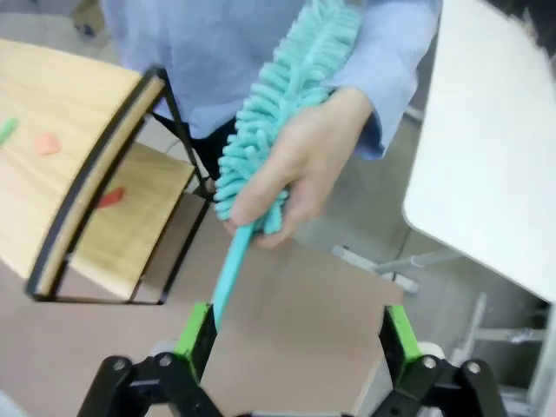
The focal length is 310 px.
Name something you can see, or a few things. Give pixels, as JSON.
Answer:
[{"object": "duster handle", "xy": [228, 269]}]

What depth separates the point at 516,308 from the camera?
1.506 m

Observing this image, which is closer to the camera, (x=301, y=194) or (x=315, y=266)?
(x=301, y=194)

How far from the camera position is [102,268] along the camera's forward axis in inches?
14.15

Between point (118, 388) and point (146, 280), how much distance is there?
476mm

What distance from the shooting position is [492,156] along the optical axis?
2.212 ft

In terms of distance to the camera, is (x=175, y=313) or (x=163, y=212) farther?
(x=175, y=313)

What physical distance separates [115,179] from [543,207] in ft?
3.302

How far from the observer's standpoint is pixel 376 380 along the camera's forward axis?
132.0 centimetres

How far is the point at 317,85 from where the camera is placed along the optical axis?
0.254m

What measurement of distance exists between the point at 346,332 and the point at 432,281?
1.193 m

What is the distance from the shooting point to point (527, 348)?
143.4cm

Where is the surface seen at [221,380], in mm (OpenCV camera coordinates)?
(-95, 284, 483)

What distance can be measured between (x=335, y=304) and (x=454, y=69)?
0.747 meters

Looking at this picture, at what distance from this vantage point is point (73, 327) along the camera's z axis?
1.559ft

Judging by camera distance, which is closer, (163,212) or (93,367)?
(163,212)

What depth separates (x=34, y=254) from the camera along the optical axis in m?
0.187

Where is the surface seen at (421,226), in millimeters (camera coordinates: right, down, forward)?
(296, 22, 598)
